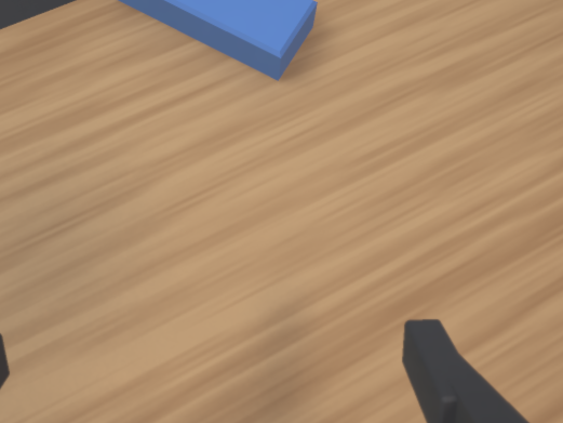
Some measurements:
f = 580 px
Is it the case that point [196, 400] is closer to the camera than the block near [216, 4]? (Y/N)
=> Y
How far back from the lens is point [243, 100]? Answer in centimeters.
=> 22 cm
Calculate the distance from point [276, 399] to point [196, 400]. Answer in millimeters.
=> 25 mm
